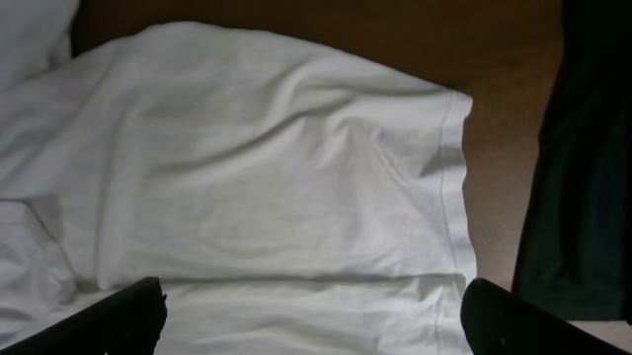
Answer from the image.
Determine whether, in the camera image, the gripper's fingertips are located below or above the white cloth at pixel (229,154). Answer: below
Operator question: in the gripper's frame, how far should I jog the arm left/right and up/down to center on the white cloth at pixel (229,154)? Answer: left: 3.4 inches, down: 1.6 inches
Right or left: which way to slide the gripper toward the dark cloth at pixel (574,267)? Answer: right
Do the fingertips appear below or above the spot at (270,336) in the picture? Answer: above
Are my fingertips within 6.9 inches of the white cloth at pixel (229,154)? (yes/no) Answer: no
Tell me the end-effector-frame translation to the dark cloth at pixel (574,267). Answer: right: 9.3 inches, down: 4.9 inches, forward: 6.2 inches
